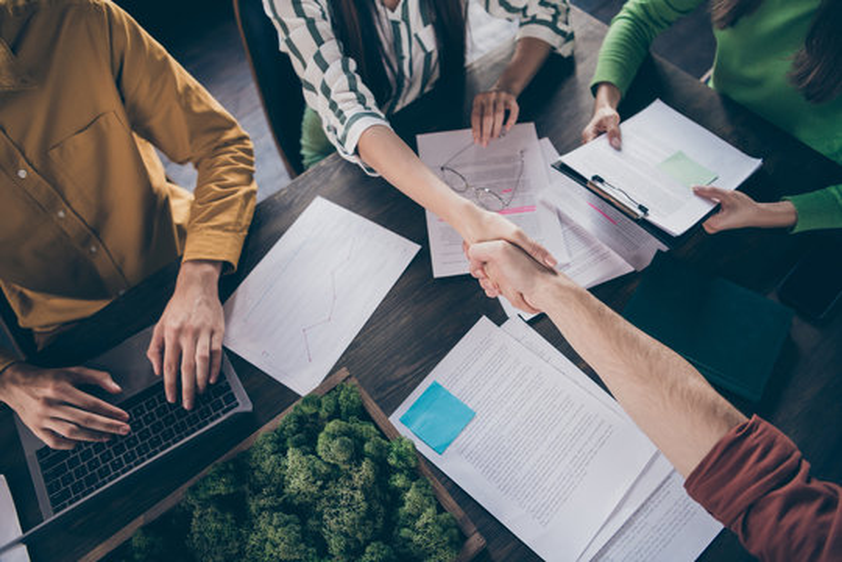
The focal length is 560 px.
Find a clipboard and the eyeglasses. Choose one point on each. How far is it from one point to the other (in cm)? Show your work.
Clipboard: at (627, 206), depth ≈ 80.9 cm
Eyeglasses: at (481, 191), depth ≈ 90.5 cm
Offset in the image plane ≈ 20.5 cm
Depth offset = 90.5 - 80.9 = 9.6 cm
Distance = sqrt(offset in the image plane^2 + depth offset^2) = sqrt(20.5^2 + 9.6^2) = 22.6 cm
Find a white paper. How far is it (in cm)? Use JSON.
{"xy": [655, 150], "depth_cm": 87.2}
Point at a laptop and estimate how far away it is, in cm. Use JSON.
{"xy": [144, 436], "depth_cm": 71.0}
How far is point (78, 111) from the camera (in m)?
0.812
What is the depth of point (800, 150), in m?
0.904
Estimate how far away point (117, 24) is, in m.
0.805
